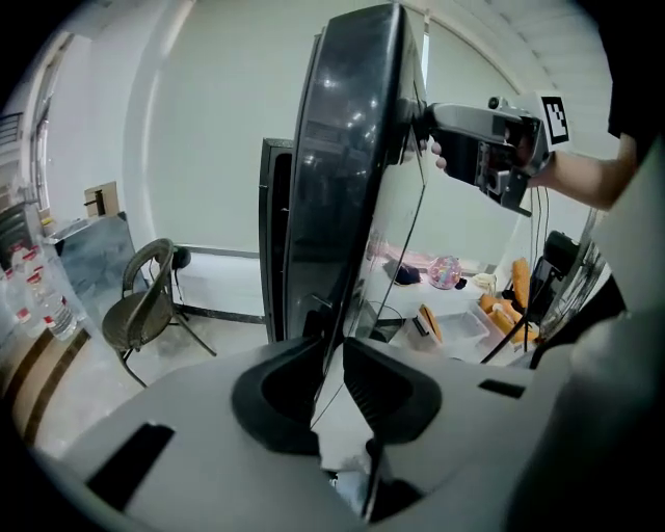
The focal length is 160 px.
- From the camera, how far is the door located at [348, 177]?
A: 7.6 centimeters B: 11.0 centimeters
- A: 7.6 centimeters
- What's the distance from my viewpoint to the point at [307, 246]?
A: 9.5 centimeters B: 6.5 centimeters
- A: 9.5 centimeters
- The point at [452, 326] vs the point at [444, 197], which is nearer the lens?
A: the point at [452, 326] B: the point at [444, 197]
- B: the point at [444, 197]
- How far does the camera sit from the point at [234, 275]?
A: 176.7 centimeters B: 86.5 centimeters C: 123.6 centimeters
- B: 86.5 centimeters
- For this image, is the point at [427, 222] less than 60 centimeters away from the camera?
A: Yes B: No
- B: No
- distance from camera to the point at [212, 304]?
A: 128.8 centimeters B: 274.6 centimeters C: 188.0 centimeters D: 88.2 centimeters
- D: 88.2 centimeters
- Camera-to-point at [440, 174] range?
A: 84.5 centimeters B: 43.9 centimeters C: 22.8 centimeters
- A: 84.5 centimeters
